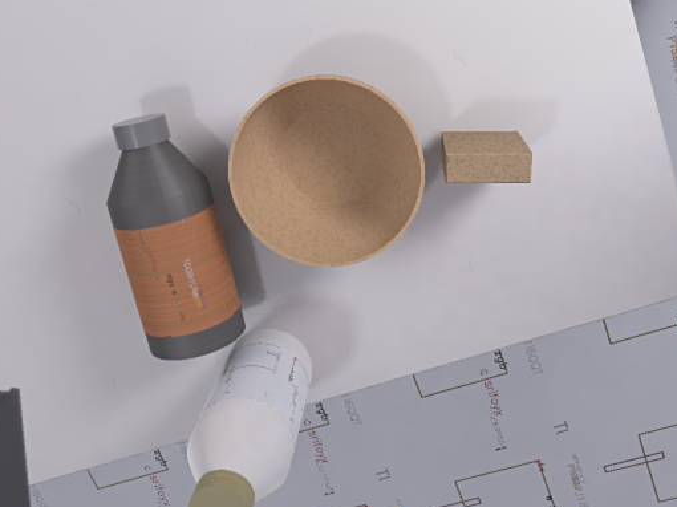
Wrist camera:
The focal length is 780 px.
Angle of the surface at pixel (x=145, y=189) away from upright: 58 degrees
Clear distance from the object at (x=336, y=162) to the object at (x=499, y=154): 1.0 centimeters
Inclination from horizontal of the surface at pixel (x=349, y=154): 0 degrees
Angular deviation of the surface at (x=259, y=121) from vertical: 20 degrees
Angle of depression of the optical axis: 70 degrees
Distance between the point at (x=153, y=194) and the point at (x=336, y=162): 10.8 centimeters
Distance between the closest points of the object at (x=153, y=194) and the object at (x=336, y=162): 2.0 centimeters
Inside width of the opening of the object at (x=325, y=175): 9.9 centimeters
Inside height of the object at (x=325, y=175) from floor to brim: 4.7 centimeters
